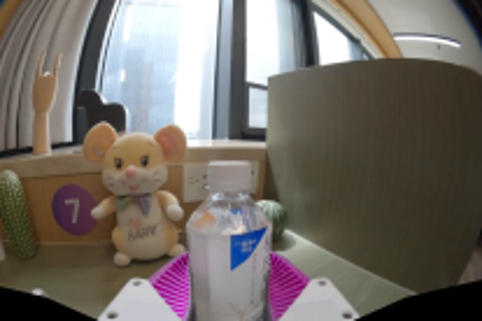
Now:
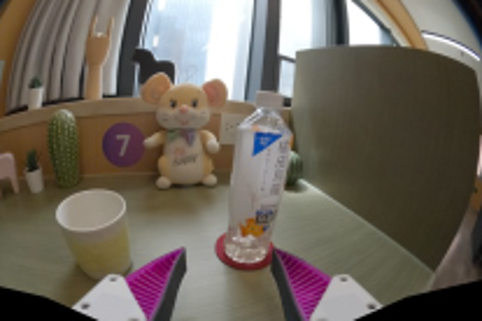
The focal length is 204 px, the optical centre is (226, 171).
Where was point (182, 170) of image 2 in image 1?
[140, 245]
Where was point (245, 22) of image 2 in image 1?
[209, 49]
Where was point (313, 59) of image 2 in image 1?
[288, 85]
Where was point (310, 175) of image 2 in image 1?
[297, 224]
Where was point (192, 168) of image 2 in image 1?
[151, 242]
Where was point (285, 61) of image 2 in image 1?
[253, 89]
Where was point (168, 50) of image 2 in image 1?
[128, 86]
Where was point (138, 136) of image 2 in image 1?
[88, 200]
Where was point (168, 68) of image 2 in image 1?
[117, 112]
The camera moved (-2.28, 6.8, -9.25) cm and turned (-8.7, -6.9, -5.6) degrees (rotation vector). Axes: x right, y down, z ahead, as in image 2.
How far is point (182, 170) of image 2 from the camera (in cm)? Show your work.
Match in image 1: (140, 245)
Lens distortion: too large to triangulate
Depth ≈ 44.5 cm
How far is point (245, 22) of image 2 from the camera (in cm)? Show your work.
Match in image 1: (209, 49)
Lens distortion: too large to triangulate
Depth ≈ 103.3 cm
